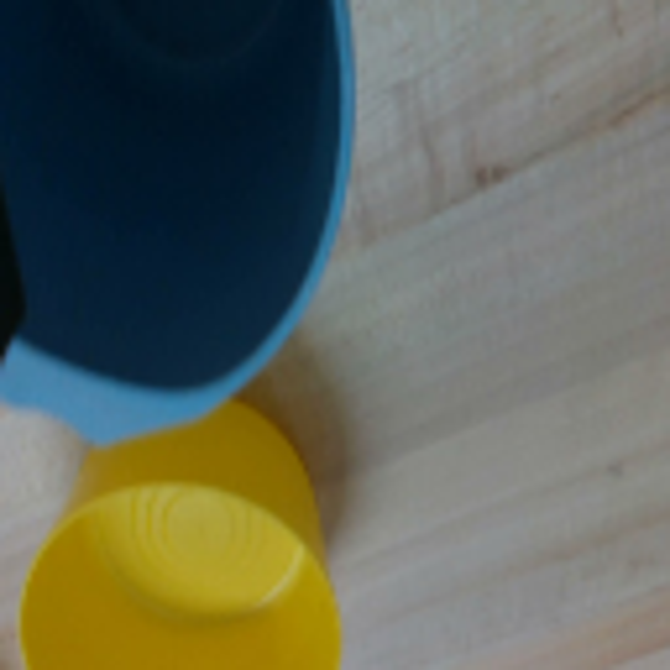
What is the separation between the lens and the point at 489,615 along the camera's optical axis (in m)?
0.293

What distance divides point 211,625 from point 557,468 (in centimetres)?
15.1

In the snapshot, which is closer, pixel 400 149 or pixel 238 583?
pixel 400 149

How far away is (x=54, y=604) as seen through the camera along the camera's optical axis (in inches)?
9.65

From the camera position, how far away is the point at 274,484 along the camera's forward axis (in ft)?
0.695

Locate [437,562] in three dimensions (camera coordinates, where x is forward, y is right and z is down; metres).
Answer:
(0.277, 0.043, 0.073)

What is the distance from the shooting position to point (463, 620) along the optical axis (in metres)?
0.294

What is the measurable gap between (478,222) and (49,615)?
0.618 ft

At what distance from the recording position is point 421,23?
0.588ft

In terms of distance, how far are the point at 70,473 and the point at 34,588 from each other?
1.33 inches

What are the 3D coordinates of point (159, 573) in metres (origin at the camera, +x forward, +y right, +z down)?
(0.269, -0.073, 0.074)

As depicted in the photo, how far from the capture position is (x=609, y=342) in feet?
0.762

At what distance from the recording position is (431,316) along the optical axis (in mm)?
222

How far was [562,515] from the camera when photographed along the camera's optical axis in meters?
0.269

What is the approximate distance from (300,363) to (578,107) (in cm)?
10.8

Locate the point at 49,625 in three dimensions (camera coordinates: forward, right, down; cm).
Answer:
(24.2, -10.6, 8.1)

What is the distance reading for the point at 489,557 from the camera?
10.91 inches

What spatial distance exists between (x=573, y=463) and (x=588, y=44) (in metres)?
0.125

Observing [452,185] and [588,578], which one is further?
[588,578]

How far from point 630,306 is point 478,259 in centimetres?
5.7
